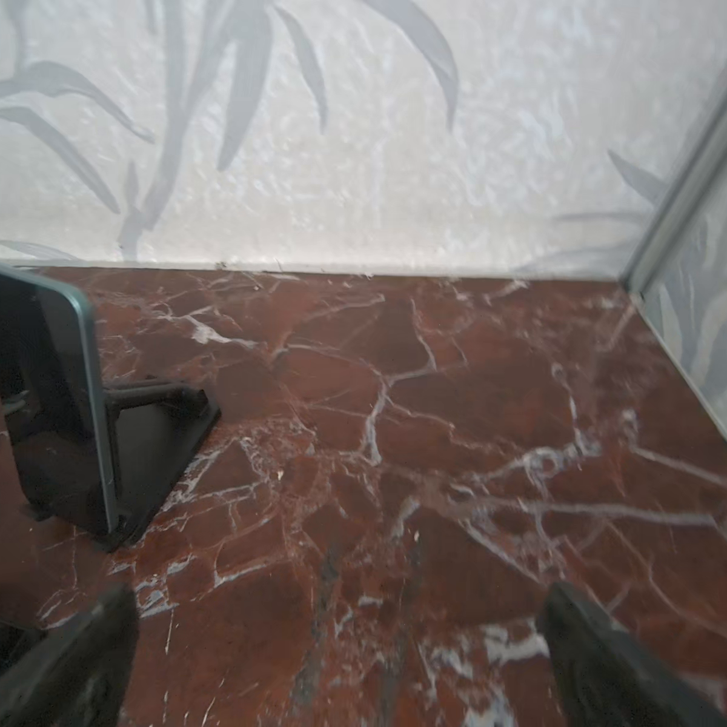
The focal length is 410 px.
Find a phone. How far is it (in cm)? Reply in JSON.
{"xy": [36, 314], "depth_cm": 19.7}
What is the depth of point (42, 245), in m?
0.505
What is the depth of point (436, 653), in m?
0.225
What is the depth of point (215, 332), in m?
0.398
